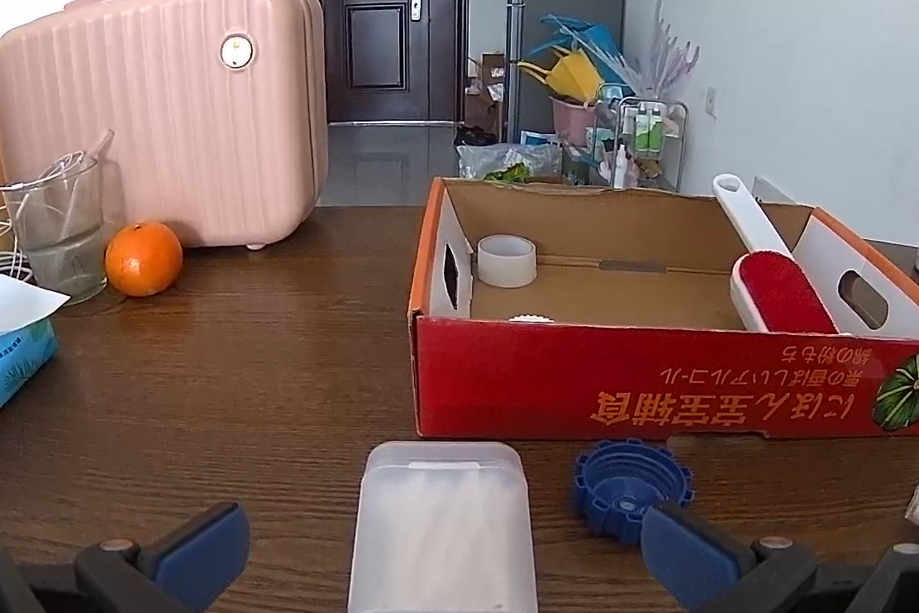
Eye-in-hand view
- width of the tape roll at (507,261): 4 cm
- the frosted plastic box at (443,590) camera depth: 19 cm
- viewer distance to the red carton at (645,351): 28 cm
- deeper of the blue cap at (626,477) and the tape roll at (507,261): the tape roll
